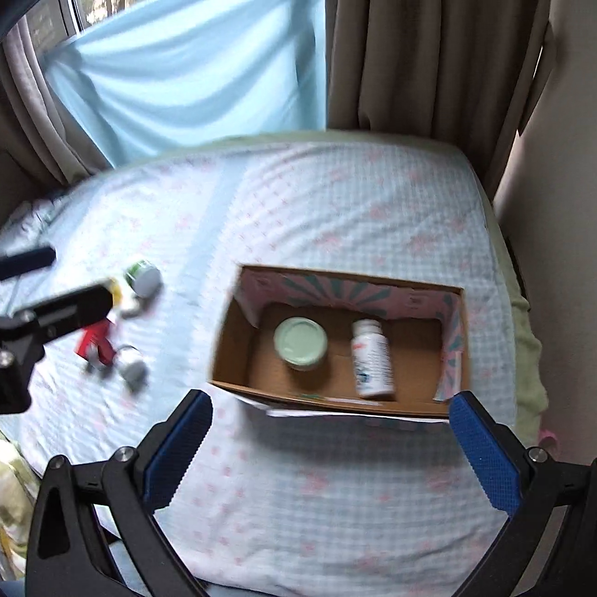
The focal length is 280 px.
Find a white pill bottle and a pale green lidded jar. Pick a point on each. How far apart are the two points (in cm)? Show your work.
White pill bottle: pixel (373, 358), depth ≈ 36.9 cm
Pale green lidded jar: pixel (301, 342), depth ≈ 38.9 cm
Difference across the image ≈ 10.0 cm
Depth difference = 38.9 − 36.9 = 2.0 cm
Straight-line distance = √(difference across the image² + depth difference²) = √(10.0² + 2.0²) = 10.2 cm
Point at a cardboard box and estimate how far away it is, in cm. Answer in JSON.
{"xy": [232, 340], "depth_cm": 37.2}
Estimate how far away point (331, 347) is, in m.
0.427
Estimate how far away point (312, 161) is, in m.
0.613
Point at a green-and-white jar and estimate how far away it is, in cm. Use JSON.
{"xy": [143, 278], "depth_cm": 45.8}
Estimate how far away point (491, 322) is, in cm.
41.6
